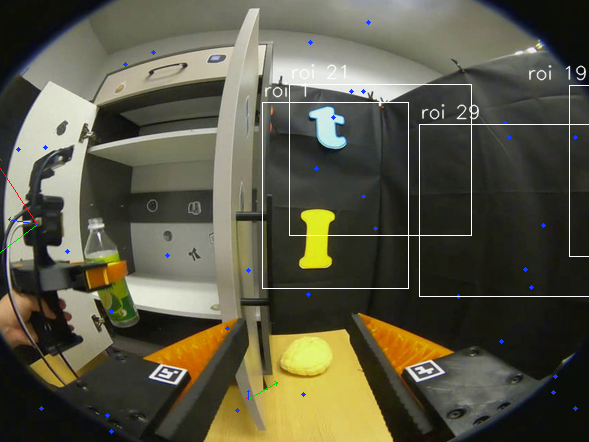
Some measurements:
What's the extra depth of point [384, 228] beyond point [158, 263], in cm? ~42 centimetres
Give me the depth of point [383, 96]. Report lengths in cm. ~120 centimetres
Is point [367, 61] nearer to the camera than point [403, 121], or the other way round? Point [403, 121]
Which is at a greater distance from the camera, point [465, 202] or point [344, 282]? Point [344, 282]
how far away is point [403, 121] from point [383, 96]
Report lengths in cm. ~44 centimetres
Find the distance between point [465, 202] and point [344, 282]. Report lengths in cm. ~75 centimetres
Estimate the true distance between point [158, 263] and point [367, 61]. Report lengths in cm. ~203 centimetres
